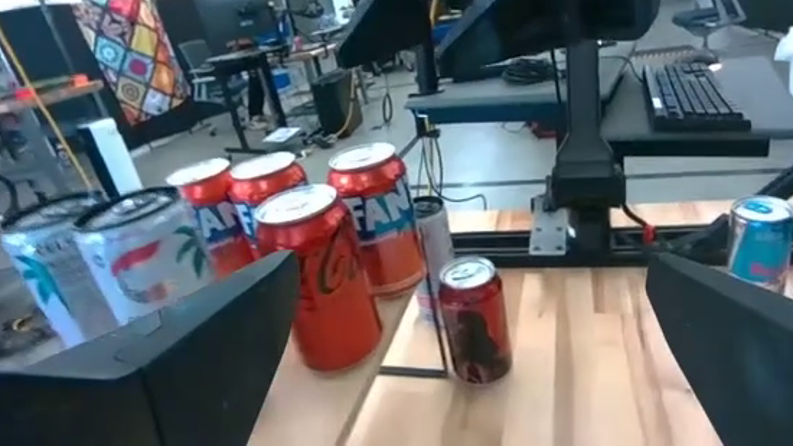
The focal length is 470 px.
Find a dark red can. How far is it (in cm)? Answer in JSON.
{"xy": [472, 300], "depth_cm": 44.1}
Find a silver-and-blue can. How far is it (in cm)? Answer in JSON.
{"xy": [763, 215], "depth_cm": 44.1}
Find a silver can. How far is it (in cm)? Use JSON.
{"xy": [142, 244], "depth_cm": 23.9}
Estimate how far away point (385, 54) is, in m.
0.26
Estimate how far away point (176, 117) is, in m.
5.24
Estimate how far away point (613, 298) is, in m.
0.57
